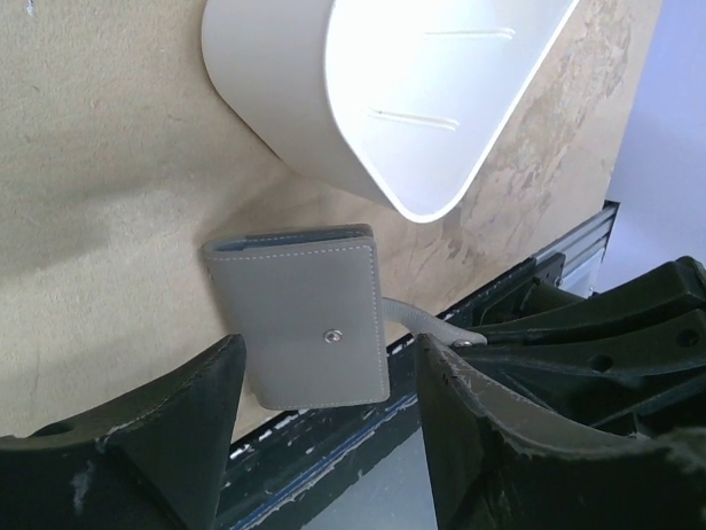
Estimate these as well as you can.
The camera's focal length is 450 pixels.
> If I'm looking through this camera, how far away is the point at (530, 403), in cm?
Roughly 8.6 cm from the viewpoint.
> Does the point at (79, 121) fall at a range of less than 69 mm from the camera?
no
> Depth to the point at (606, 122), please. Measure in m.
Approximately 0.533 m.
